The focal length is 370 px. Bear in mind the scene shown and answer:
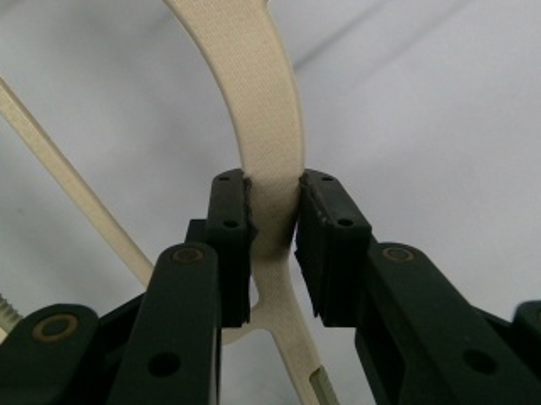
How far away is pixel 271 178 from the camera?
92 millimetres

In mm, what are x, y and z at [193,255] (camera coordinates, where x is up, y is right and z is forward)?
(-10, -14, 67)

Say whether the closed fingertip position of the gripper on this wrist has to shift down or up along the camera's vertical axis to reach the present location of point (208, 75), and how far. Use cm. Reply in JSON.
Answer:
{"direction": "up", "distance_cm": 4.4}

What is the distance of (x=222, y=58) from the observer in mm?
83

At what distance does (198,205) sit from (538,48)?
0.15 metres

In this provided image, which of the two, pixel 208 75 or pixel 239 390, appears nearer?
pixel 208 75

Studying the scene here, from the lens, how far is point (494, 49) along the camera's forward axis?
14.9 centimetres

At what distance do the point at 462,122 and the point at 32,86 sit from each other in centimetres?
16.9

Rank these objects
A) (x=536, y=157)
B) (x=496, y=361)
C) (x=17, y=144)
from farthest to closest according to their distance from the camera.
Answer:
1. (x=536, y=157)
2. (x=17, y=144)
3. (x=496, y=361)

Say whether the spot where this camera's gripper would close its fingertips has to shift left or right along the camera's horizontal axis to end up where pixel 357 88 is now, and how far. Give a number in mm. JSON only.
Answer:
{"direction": "right", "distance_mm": 35}

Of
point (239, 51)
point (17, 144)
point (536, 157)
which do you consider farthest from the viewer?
point (536, 157)

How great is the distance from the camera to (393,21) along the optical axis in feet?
0.47

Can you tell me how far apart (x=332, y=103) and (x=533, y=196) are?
0.10 metres

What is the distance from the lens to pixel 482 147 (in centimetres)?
15.9

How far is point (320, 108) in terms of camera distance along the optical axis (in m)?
0.15

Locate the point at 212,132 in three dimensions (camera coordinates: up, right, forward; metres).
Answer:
(0.028, -0.023, 0.143)

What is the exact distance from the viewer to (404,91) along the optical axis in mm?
149

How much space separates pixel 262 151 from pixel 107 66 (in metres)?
0.08

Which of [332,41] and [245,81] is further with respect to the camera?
[332,41]

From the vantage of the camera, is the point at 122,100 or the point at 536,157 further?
the point at 536,157

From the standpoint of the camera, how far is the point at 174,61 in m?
0.14

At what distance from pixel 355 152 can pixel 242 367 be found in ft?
0.36

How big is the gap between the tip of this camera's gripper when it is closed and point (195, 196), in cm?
5.0

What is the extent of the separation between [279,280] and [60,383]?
0.06m

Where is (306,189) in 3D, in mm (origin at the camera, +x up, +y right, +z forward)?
(3, 8, 88)

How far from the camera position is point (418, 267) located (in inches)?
2.64

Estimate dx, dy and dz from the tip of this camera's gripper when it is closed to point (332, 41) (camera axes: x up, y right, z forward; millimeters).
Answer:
(57, 25, 33)
